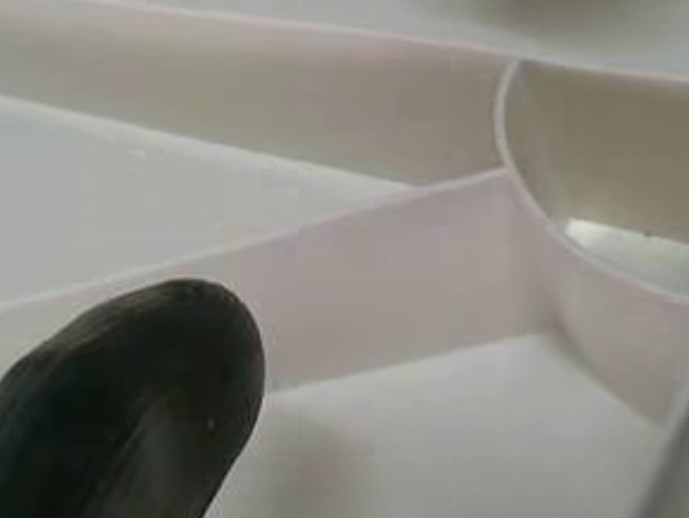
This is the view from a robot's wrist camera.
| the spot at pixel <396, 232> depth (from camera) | 12.7 cm |
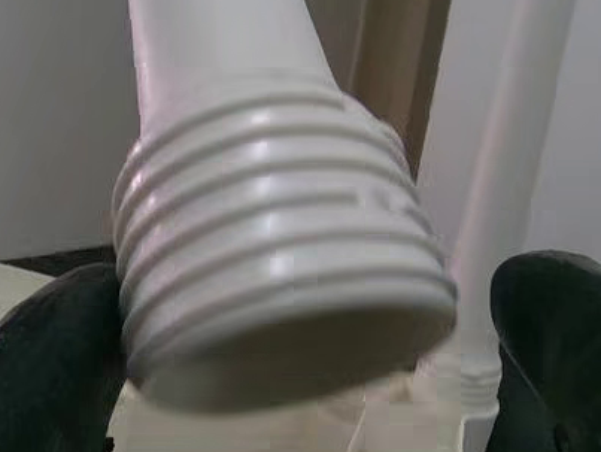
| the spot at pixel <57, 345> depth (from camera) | 6.8 cm |
